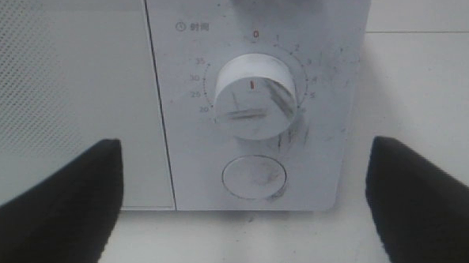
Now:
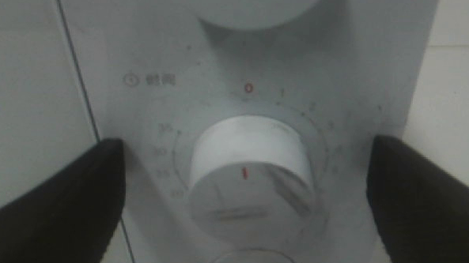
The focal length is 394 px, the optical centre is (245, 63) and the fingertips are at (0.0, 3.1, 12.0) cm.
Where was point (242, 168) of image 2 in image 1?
[250, 81]
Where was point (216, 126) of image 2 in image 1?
[233, 60]
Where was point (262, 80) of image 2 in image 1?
[265, 29]
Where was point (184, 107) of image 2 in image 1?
[213, 46]
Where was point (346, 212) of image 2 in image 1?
[320, 127]
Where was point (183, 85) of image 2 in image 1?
[214, 31]
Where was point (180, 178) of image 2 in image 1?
[207, 98]
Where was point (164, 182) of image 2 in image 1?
[196, 100]
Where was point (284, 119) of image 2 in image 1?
[278, 57]
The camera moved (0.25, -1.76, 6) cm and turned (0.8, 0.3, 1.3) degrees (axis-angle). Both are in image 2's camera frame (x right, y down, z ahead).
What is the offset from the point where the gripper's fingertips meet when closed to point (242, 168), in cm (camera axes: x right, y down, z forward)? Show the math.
Match in image 1: (250, 81)
Lens distortion: small
With the camera's turn undone = (250, 81) rotated by (-0.8, -0.3, -1.3) degrees = (248, 86)
Parallax in y = 86 − 168 = -82 px
Pixels from centre = 86 − 63 = 23 px
Depth = (focal length × move down − pixels from centre × move ahead) / parallax = (394 × (-1.76) − 23 × 6) / (-82) = (-693.44 − 138) / (-82) = -831.44 / (-82) = 10.1 cm
Right of the camera = (x − centre x) × depth / focal length = (242 − 245) × 10.1 / 394 = -0.1 cm
Down from the camera = (y − centre y) × depth / focal length = (168 − 63) × 10.1 / 394 = 2.7 cm
Offset = (right, down, depth) − fingertips = (-0.1, 2.7, 10.1) − (0.0, 3.1, 12.0) = (-0.1, -0.4, -1.9) cm
If I closed now, would that point be between the fingertips? maybe
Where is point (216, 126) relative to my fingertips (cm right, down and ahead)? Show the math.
Match in image 1: (233, 60)
Lens distortion: small
With the camera's turn undone = (233, 60) rotated by (-0.8, -0.3, -1.3) degrees = (231, 66)
Parallax in y = 66 − 126 = -60 px
Pixels from centre = 66 − 63 = 3 px
Depth = (focal length × move down − pixels from centre × move ahead) / parallax = (394 × (-1.76) − 3 × 6) / (-60) = (-693.44 − 18) / (-60) = -711.44 / (-60) = 11.9 cm
Right of the camera = (x − centre x) × depth / focal length = (216 − 245) × 11.9 / 394 = -0.9 cm
Down from the camera = (y − centre y) × depth / focal length = (126 − 63) × 11.9 / 394 = 1.9 cm
Offset = (right, down, depth) − fingertips = (-0.9, 1.9, 11.9) − (0.0, 3.1, 12.0) = (-0.9, -1.2, -0.1) cm
If I closed now, would that point be between the fingertips? maybe
